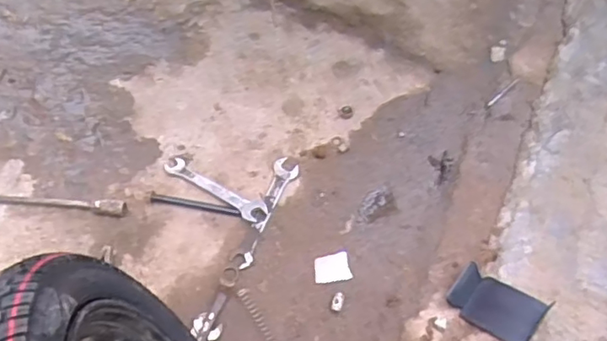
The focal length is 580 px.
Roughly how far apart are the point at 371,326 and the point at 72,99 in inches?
20.19

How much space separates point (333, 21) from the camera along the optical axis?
2.900 ft

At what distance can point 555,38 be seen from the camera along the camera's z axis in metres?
0.853

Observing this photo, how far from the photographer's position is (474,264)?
0.671 m

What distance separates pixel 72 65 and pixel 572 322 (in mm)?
733

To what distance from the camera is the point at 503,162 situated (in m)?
0.757

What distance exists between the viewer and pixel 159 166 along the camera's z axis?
76.5cm

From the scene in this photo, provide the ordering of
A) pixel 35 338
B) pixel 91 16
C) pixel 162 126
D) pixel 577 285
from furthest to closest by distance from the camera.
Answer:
pixel 91 16 → pixel 162 126 → pixel 577 285 → pixel 35 338

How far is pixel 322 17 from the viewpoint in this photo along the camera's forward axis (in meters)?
0.886

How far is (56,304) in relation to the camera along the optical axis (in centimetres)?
37.4

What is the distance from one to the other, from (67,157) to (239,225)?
25.6cm

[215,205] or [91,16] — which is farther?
[91,16]

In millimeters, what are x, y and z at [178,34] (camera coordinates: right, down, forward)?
(-189, -206, 873)

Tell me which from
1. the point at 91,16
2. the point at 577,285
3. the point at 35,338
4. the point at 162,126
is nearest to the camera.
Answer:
the point at 35,338

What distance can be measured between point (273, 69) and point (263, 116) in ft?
0.280

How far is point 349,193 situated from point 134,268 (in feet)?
0.938

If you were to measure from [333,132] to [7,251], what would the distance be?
442 mm

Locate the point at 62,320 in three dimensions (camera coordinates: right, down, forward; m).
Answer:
(-0.154, 0.096, 0.369)

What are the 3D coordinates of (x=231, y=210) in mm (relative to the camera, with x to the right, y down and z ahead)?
(-91, 51, 731)

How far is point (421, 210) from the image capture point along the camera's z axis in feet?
2.427

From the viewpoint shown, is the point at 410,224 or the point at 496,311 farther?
the point at 410,224

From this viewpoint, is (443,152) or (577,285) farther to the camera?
(443,152)

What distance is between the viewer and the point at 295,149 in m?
0.779
